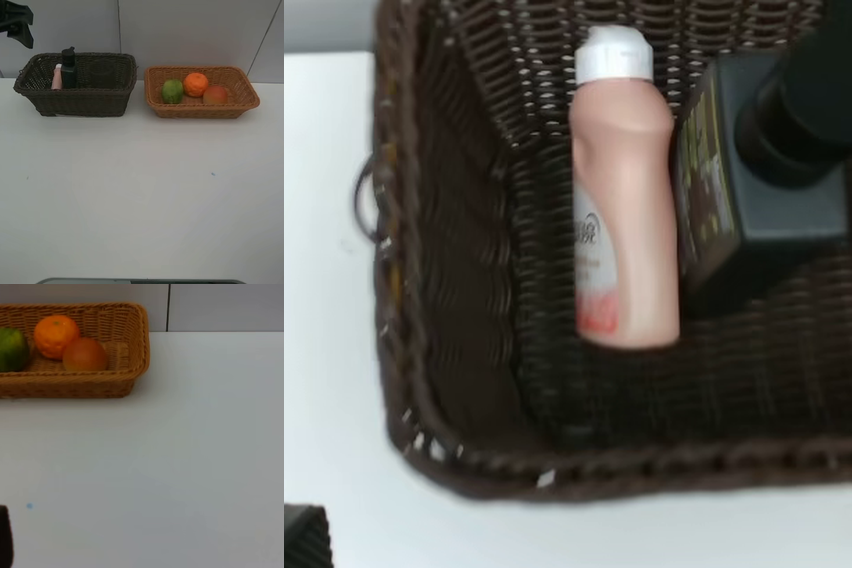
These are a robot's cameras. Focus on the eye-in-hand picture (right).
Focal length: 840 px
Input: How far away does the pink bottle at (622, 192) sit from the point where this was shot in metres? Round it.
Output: about 0.28 m
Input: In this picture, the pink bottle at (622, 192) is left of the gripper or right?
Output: right
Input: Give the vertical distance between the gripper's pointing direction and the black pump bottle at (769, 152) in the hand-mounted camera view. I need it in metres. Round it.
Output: 0.03 m up
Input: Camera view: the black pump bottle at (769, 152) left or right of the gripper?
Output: right
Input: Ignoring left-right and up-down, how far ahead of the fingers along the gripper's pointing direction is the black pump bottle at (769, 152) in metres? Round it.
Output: about 0.13 m
